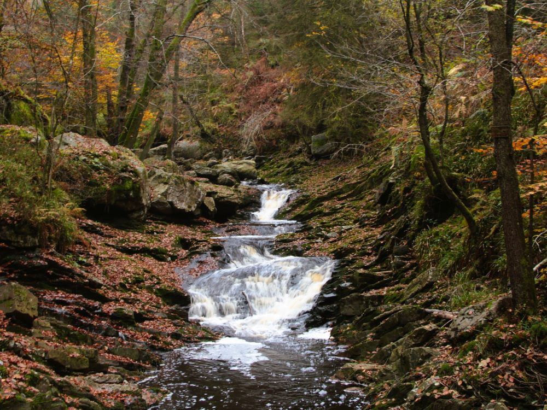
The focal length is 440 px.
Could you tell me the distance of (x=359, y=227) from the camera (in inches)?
560

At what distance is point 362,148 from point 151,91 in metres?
9.90

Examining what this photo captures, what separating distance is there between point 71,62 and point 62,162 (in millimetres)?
2568

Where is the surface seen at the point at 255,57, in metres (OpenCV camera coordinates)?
(-1.20, -10.00, 29.64)

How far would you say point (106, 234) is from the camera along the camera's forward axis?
12992 millimetres

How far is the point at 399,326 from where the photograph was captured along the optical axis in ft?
25.4

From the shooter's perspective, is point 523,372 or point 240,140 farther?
point 240,140

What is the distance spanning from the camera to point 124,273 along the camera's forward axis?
1104 centimetres

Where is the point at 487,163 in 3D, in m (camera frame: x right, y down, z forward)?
(4.57, -0.90, 9.39)

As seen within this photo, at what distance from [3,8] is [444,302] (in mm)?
11441

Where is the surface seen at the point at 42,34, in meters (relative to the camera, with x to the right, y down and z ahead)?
(-5.72, -4.22, 10.87)

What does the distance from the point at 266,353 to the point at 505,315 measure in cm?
472

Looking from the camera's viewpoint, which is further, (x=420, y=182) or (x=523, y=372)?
(x=420, y=182)

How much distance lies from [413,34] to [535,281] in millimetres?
6484

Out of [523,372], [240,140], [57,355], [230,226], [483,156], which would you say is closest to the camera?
[523,372]

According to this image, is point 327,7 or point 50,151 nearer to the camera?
point 50,151

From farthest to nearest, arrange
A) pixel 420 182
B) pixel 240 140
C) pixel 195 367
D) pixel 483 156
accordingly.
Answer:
pixel 240 140 > pixel 420 182 > pixel 483 156 > pixel 195 367

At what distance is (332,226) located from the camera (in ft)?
50.3

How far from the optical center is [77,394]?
17.6ft

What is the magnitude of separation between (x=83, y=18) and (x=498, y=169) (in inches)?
394

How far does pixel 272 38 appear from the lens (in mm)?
17781

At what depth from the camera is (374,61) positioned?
10.5 meters

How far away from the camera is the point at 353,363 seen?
23.8 ft
